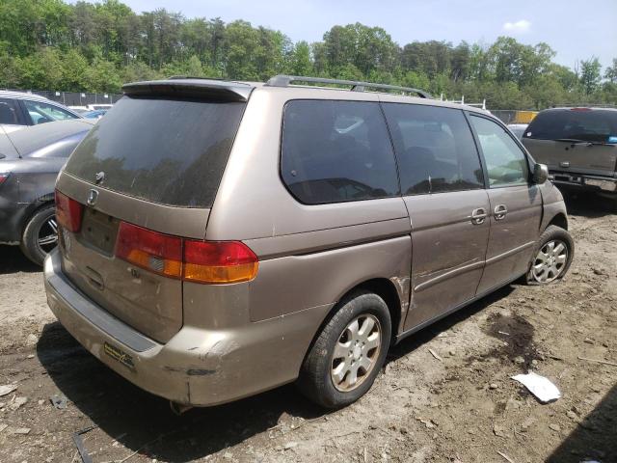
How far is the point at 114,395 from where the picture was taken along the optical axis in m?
2.87

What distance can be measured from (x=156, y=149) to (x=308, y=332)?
120cm

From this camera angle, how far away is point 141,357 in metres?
2.24

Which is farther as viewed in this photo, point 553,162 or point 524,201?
point 553,162

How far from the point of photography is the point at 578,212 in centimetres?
922

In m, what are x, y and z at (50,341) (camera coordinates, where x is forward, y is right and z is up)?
(3.45, -1.84, -0.79)

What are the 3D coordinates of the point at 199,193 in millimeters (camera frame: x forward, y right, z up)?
(2162, -489, 170)

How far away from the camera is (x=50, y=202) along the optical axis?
4684 mm

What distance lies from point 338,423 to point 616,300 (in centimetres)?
356

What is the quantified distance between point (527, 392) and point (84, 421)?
2.74 meters

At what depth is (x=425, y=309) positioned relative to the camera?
3.31 metres

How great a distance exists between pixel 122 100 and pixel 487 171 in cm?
271

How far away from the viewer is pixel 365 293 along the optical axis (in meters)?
2.80

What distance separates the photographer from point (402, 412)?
115 inches

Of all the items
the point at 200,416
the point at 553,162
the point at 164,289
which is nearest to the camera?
the point at 164,289

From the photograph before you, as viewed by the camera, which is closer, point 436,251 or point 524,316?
point 436,251

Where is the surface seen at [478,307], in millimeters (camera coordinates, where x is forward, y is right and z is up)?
(4551, 1601, -712)

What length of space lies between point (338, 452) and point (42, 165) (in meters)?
3.94

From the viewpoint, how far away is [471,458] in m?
2.58

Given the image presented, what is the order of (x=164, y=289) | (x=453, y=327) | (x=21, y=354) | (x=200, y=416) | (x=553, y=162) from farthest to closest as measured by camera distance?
(x=553, y=162), (x=453, y=327), (x=21, y=354), (x=200, y=416), (x=164, y=289)

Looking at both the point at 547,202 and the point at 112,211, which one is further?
the point at 547,202

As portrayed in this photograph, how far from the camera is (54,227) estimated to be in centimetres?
481

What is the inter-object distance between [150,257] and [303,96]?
45.4 inches
